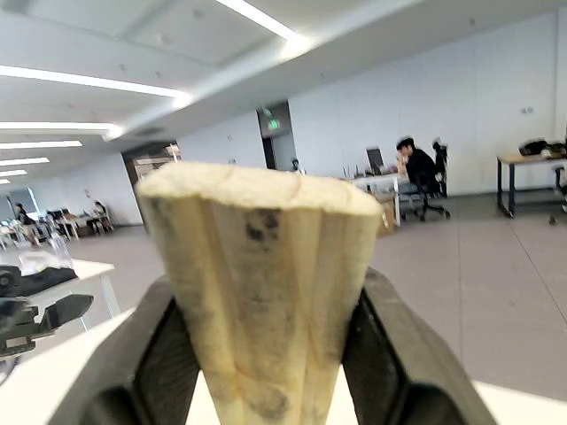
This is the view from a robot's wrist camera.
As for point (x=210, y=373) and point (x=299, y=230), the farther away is point (x=210, y=373).
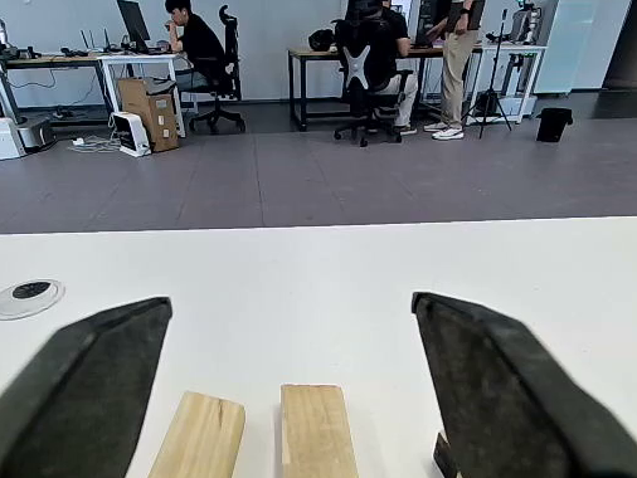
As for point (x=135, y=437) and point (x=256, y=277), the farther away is point (x=256, y=277).
